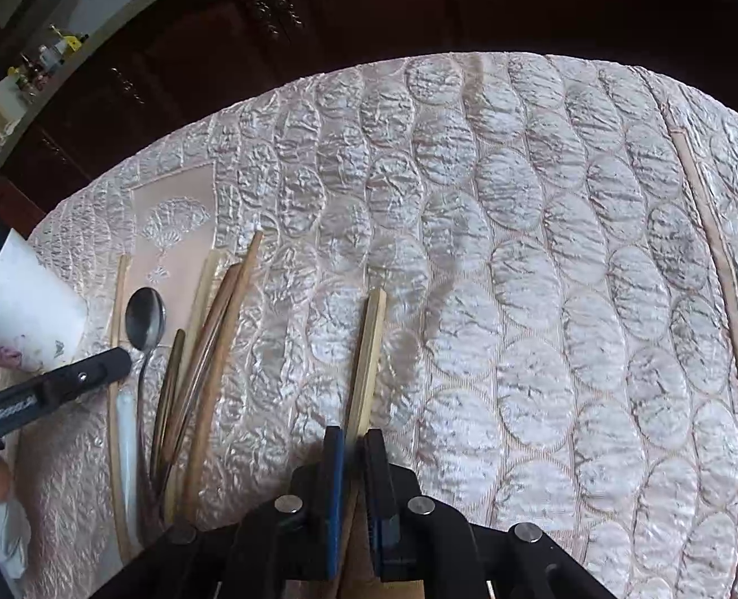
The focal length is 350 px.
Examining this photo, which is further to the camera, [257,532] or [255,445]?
[255,445]

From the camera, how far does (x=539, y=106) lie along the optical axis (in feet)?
0.483

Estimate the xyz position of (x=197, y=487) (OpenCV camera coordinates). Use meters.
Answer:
(-0.079, 0.085, 0.128)

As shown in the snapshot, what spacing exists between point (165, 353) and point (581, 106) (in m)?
0.273

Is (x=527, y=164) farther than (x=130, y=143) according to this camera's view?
No

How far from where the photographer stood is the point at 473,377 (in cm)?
12.6

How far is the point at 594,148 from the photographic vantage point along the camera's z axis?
137 mm

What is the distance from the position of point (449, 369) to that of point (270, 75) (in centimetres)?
79.3

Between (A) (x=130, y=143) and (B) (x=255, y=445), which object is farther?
(A) (x=130, y=143)

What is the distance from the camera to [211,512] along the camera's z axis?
0.395ft

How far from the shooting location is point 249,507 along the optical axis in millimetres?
119

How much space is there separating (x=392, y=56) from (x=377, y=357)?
2.380ft

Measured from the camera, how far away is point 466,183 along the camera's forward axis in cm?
16.0

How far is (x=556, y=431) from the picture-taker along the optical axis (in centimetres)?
10.5

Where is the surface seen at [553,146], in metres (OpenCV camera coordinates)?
(0.092, -0.079, 0.144)

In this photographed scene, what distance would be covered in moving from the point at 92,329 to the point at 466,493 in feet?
0.952

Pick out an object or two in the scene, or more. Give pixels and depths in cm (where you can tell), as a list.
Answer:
- cup (27,315)
- spoon (146,312): 18.5 cm

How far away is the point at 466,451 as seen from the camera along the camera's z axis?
0.364ft
